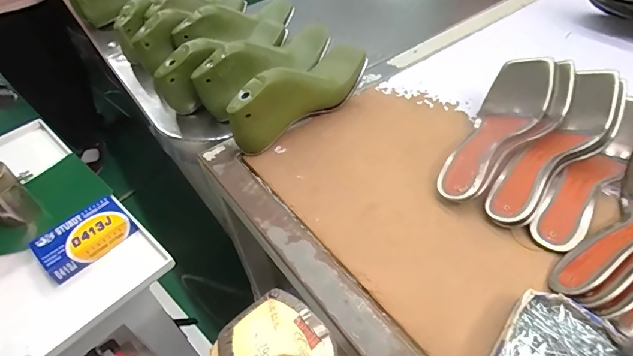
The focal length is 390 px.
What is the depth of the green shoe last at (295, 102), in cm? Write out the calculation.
Endpoints: (230, 130), (363, 50)
Real size ~ 20.8 cm
Size in pixels = sqrt((363 - 230)**2 + (130 - 50)**2) = 155 px
Distance = focal length * real size / size in pixels = 390 * 20.8 / 155 = 52.3 cm
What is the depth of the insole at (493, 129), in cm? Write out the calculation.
Endpoints: (543, 58), (456, 201)
Real size ~ 20.1 cm
Size in pixels = sqrt((543 - 456)**2 + (201 - 58)**2) = 167 px
Distance = focal length * real size / size in pixels = 390 * 20.1 / 167 = 46.9 cm
